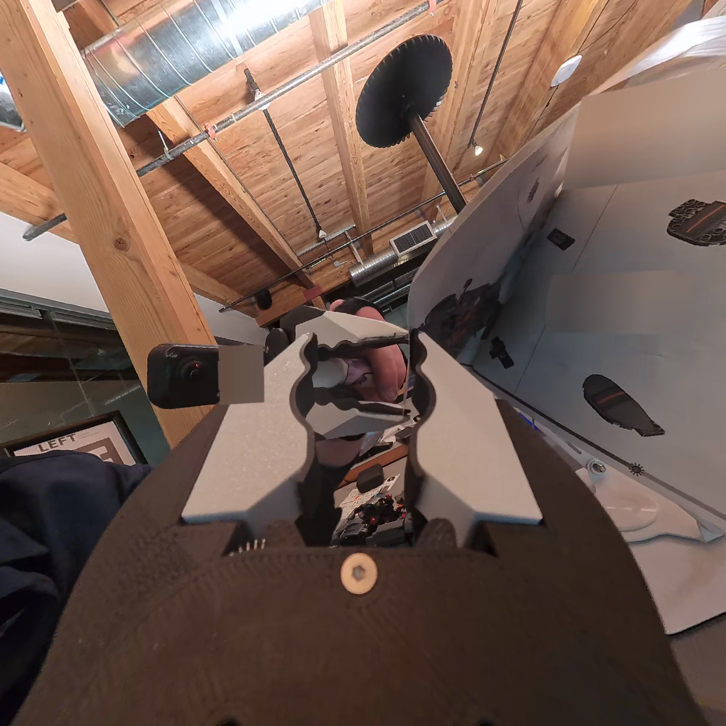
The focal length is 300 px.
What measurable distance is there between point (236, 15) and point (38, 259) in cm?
205.8

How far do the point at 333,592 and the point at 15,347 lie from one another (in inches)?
128.96

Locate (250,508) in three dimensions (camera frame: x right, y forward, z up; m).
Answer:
(-0.023, 0.062, -0.030)

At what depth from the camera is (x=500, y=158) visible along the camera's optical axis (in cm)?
471.1

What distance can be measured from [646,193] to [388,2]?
3365mm

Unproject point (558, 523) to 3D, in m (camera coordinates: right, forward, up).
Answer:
(0.039, 0.061, -0.032)

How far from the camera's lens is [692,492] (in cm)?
13.3

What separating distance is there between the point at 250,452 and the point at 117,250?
1.123m

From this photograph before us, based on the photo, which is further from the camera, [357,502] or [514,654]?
[357,502]

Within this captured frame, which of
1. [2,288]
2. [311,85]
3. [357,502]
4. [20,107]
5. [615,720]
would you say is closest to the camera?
[615,720]

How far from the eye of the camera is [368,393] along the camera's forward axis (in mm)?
238

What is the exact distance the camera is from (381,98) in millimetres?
1120

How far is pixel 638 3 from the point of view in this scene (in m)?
3.395

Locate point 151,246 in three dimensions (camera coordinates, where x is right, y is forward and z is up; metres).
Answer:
(-0.644, 0.929, 0.356)

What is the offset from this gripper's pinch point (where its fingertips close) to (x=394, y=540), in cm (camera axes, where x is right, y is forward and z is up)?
(4.3, 27.6, -26.5)

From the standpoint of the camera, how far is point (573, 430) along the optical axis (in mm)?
186

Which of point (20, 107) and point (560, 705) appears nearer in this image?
point (560, 705)

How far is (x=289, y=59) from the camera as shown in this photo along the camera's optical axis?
7.627 feet

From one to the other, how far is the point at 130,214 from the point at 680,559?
1.303 meters

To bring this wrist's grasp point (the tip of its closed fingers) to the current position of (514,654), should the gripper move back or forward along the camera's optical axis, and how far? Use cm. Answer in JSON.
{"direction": "back", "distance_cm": 11.1}

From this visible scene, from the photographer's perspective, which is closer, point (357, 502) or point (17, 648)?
point (17, 648)

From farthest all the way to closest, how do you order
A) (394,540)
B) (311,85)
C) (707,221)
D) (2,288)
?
(311,85) > (2,288) > (394,540) > (707,221)

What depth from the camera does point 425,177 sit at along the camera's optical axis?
4700 millimetres

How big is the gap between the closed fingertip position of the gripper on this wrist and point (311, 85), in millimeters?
3415

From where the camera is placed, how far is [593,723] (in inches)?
1.44

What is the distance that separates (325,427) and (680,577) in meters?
0.300

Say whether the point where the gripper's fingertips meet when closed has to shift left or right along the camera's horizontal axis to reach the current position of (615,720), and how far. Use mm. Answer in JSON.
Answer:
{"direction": "right", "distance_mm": 30}
